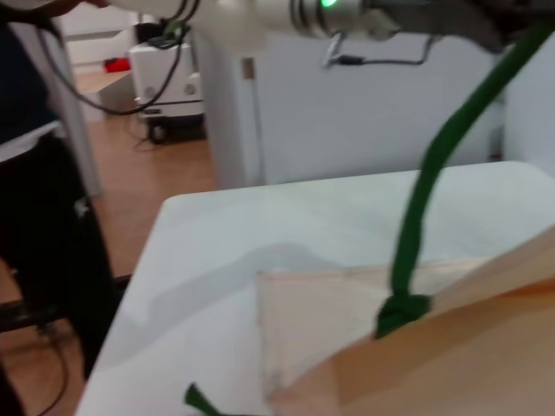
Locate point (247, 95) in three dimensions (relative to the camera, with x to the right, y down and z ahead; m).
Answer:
(-0.048, -0.182, 0.865)

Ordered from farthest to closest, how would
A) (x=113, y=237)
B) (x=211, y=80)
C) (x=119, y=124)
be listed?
(x=119, y=124), (x=113, y=237), (x=211, y=80)

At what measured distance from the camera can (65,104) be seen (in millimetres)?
2962

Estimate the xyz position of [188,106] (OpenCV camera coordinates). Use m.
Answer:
(-0.661, -0.750, 3.983)

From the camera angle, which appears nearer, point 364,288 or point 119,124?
point 364,288

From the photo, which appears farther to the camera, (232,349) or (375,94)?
(375,94)

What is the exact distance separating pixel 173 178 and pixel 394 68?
2.615 m

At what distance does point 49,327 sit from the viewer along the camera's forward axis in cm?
180.8

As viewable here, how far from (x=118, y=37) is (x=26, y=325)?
13.461ft

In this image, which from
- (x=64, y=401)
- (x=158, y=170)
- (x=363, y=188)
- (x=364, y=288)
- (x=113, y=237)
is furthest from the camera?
(x=158, y=170)

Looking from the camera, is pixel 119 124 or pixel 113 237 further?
pixel 119 124

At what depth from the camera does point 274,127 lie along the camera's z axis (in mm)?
877

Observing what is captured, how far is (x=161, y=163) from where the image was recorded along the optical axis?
3658 mm

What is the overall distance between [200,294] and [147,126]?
3679mm

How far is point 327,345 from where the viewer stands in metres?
0.460

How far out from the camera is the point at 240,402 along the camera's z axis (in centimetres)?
41.1

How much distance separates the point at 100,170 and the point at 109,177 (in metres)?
0.227

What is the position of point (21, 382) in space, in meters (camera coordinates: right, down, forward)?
(-0.735, 0.503, 1.562)

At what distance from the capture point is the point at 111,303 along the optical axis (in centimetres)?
118.7

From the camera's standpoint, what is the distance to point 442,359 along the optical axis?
419 millimetres

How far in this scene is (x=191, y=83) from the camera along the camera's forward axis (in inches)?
154.63

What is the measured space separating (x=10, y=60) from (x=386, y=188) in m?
0.642

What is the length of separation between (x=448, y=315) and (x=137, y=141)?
13.478ft
